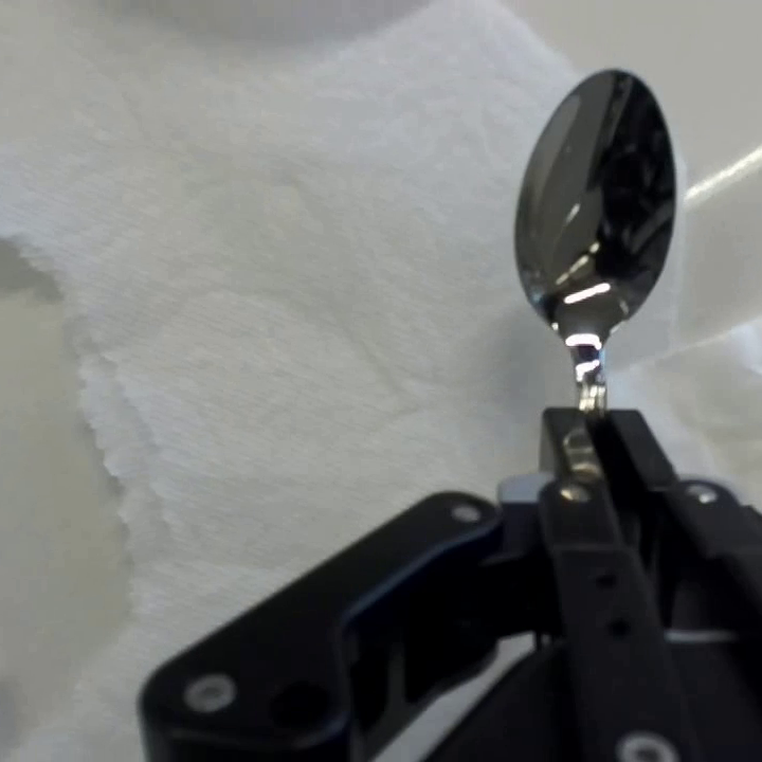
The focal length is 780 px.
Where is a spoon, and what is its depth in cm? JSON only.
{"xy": [600, 188], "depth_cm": 15.9}
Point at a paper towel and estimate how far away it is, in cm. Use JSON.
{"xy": [243, 160], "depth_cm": 19.8}
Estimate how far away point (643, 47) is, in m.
0.208
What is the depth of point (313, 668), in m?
0.089
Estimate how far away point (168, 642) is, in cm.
19.8
